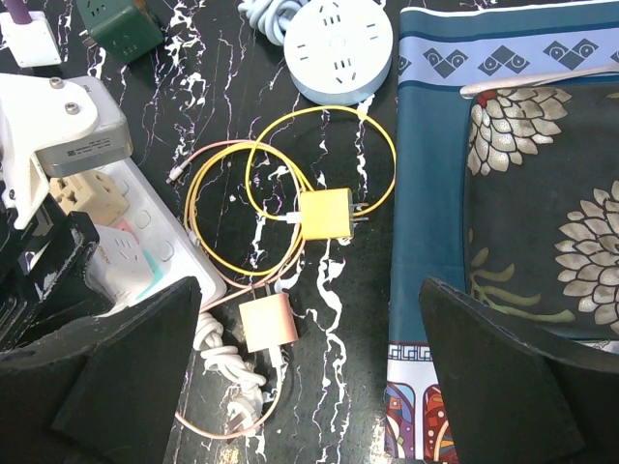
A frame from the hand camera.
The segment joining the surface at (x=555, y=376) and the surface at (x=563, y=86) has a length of 32.3 cm.
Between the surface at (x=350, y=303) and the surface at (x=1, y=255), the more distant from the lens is the surface at (x=350, y=303).
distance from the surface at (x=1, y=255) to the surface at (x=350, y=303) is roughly 24.4 cm
